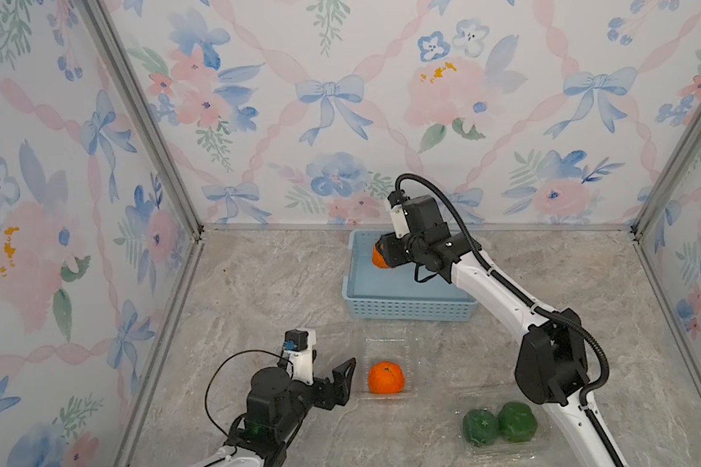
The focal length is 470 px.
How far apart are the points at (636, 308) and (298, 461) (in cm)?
81.2
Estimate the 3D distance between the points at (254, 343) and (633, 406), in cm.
79.1
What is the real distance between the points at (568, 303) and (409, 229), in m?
0.467
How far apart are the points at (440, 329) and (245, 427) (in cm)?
48.6
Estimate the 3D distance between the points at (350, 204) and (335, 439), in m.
0.594
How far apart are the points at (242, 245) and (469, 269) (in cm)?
67.8
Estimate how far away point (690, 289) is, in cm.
107.1
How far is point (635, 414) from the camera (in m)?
0.913
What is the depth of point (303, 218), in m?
1.248
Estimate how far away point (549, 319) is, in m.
0.660
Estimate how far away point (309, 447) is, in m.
0.876
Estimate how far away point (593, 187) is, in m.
1.175
